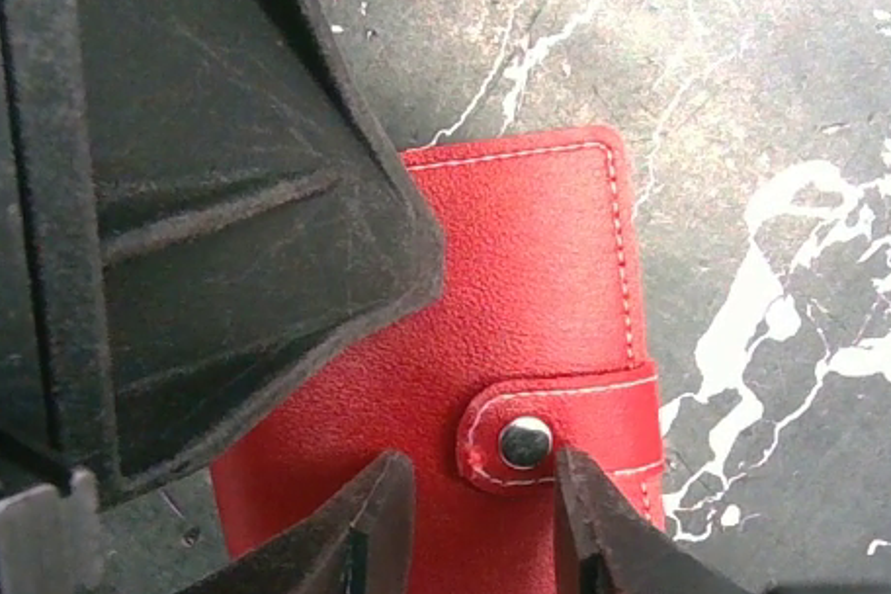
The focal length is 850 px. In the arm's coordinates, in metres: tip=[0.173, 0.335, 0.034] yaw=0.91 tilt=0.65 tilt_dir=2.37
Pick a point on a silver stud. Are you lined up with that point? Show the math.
Silver stud: at (524, 438)
Spot straight below the gripper: (478, 468)
Error right in the image ≈ 0.009 m
Error up in the image ≈ 0.005 m
Image right, in the arm's axes = (cos(yaw), sin(yaw)) = (cos(0.91), sin(0.91)) = (0.614, 0.790)
Image up, in the arm's axes = (-sin(yaw), cos(yaw)) = (-0.790, 0.614)
Move = error right × image right + error up × image up = 0.009 × (0.614, 0.790) + 0.005 × (-0.790, 0.614) = (0.002, 0.010) m
New position = tip + move = (0.173, 0.335) + (0.002, 0.010) = (0.175, 0.345) m
Length of the move = √(0.002² + 0.010²) = 0.010 m
Lined up (within 0.02 m)? 0.010 < 0.02, so yes
